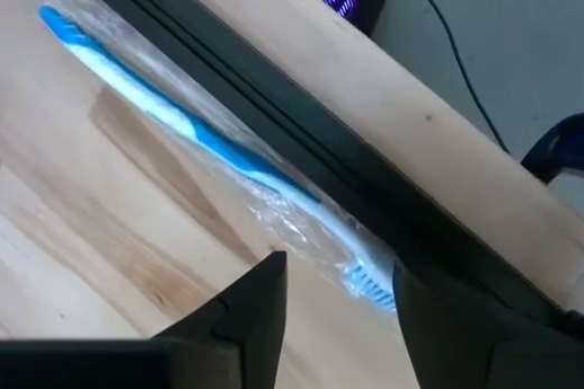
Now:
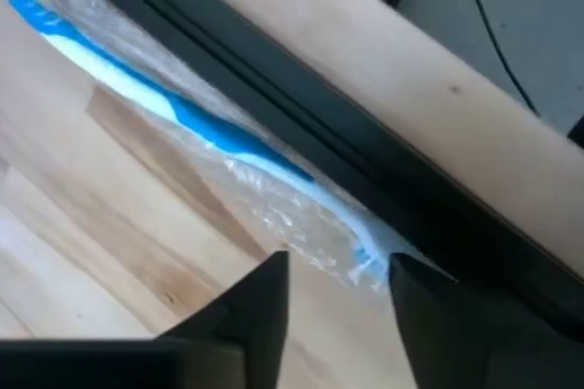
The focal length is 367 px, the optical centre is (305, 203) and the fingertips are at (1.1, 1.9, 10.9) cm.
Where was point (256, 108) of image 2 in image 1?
[263, 128]
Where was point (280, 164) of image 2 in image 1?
[288, 184]
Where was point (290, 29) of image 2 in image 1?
[290, 59]
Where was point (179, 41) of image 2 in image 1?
[193, 62]
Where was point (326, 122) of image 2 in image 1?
[328, 147]
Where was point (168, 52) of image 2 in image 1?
[183, 71]
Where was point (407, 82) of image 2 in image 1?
[392, 112]
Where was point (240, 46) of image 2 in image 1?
[248, 72]
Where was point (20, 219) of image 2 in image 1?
[7, 217]
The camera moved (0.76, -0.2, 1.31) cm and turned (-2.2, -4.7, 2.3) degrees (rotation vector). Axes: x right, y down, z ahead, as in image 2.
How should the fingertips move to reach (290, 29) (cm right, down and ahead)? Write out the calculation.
Match in image 1: (290, 59)
Lens distortion: small
Corrected for the turn = (290, 59) rotated by (2.2, 4.7, -2.3) degrees = (314, 43)
Parallax in x = 314 - 290 = 24 px
Pixels from centre = 314 - 305 = 9 px
Depth = (focal length * move right - pixels from centre * move ahead) / parallax = (367 * 0.76 - 9 * 1.31) / 24 = (278.92 - 11.79) / 24 = 267.13 / 24 = 11.1 cm
Right of the camera = (x - centre x) * depth / focal length = (290 - 305) * 11.1 / 367 = -0.5 cm
Down from the camera = (y - centre y) * depth / focal length = (29 - 203) * 11.1 / 367 = -5.3 cm
Offset = (right, down, depth) - fingertips = (-0.5, -5.3, 11.1) - (1.1, 1.9, 10.9) = (-1.6, -7.2, 0.2) cm
Is that point where the fingertips would close? no
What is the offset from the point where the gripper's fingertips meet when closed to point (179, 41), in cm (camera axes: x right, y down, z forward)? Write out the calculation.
Match in image 1: (193, 62)
Lens distortion: small
Corrected for the turn = (193, 62) rotated by (2.2, 4.7, -2.3) degrees = (218, 53)
Parallax in x = 218 - 179 = 39 px
Pixels from centre = 218 - 305 = -87 px
Depth = (focal length * move right - pixels from centre * move ahead) / parallax = (367 * 0.76 - (-87) * 1.31) / 39 = (278.92 - (-113.97)) / 39 = 392.89 / 39 = 10.1 cm
Right of the camera = (x - centre x) * depth / focal length = (179 - 305) * 10.1 / 367 = -3.5 cm
Down from the camera = (y - centre y) * depth / focal length = (41 - 203) * 10.1 / 367 = -4.5 cm
Offset = (right, down, depth) - fingertips = (-3.5, -4.5, 10.1) - (1.1, 1.9, 10.9) = (-4.6, -6.4, -0.8) cm
Is that point where the fingertips would close? no
